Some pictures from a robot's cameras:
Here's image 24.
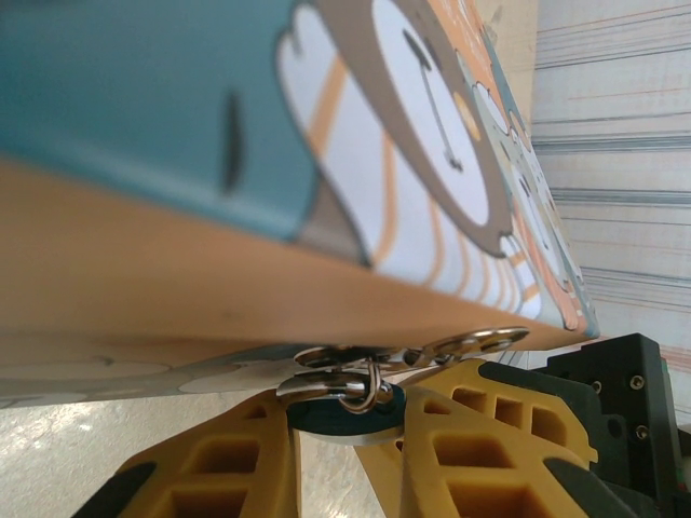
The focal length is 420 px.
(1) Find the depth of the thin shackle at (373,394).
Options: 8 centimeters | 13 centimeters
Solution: 8 centimeters
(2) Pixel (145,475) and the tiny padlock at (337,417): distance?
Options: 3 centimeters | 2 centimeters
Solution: 3 centimeters
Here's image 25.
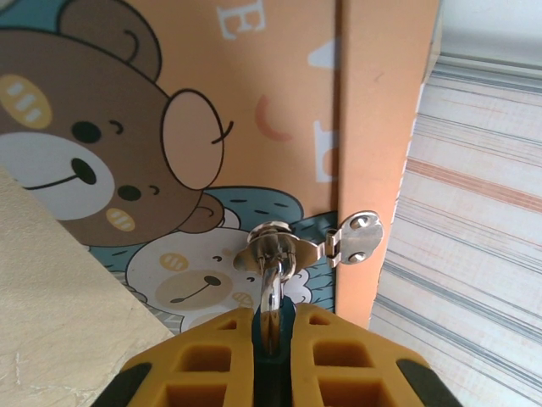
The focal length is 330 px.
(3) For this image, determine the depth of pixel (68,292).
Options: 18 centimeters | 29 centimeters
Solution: 18 centimeters
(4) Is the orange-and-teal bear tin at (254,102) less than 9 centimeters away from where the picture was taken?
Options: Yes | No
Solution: Yes
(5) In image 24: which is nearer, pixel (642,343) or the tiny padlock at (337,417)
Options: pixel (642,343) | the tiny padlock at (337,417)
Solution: the tiny padlock at (337,417)
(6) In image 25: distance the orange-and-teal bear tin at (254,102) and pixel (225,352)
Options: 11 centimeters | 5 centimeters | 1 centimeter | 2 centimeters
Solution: 5 centimeters
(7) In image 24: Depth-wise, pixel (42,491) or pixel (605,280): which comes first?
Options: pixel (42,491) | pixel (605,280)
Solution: pixel (42,491)
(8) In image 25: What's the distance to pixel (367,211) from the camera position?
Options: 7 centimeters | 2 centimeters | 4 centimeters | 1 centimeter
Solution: 7 centimeters
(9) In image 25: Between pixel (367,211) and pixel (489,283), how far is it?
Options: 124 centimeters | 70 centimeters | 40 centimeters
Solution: 70 centimeters
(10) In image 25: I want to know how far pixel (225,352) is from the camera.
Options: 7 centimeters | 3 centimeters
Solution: 7 centimeters
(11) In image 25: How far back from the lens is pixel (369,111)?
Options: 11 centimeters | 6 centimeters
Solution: 6 centimeters
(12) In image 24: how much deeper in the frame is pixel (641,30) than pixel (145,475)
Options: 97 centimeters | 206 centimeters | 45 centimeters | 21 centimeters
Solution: 45 centimeters
